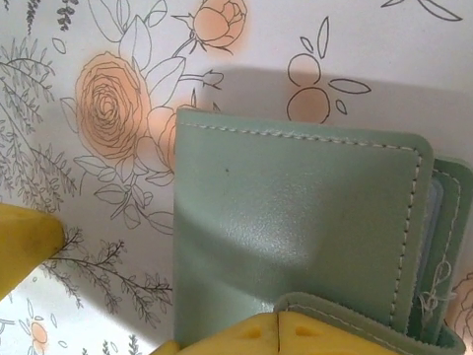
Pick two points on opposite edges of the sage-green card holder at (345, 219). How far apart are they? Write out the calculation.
Real span ≈ 7.5 cm
Opposite edges: (174, 233), (455, 264)
Span in pixels = √((455 - 174)² + (264 - 233)²) = 283 px
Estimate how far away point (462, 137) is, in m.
0.088
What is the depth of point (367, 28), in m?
0.094
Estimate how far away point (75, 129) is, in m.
0.154
